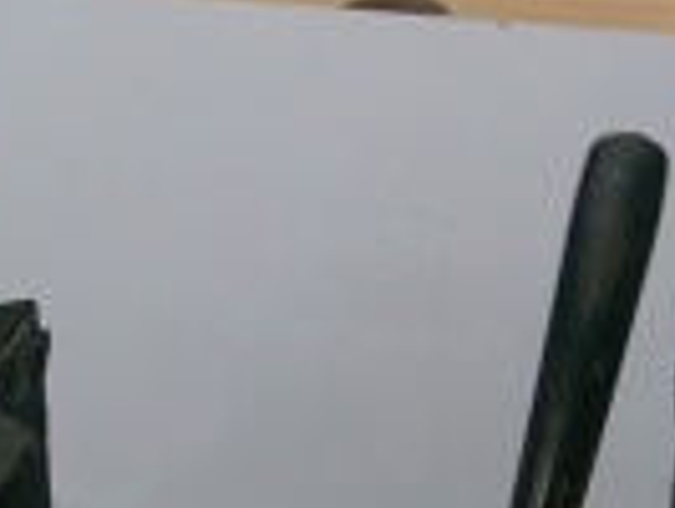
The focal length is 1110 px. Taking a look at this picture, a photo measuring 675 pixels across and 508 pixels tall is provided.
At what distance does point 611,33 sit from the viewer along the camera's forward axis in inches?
14.06

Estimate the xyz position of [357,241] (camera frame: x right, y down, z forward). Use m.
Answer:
(0.005, -0.003, 0.315)

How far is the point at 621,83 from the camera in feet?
1.117

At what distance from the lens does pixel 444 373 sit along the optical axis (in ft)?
0.918

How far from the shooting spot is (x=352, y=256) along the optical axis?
31.3cm

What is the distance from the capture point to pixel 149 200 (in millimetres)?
343

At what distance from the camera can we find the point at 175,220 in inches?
13.17

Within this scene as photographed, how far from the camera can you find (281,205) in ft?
1.087

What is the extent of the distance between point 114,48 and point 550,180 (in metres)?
0.172

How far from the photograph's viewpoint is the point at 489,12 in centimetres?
40.9

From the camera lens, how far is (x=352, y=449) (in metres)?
0.270

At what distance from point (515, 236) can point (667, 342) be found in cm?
5.3

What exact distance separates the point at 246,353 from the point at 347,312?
1.16 inches

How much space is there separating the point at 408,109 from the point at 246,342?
0.099 meters

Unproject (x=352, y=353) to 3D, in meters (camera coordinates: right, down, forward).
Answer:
(0.004, 0.026, 0.290)

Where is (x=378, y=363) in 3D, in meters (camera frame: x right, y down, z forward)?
(0.010, 0.028, 0.286)
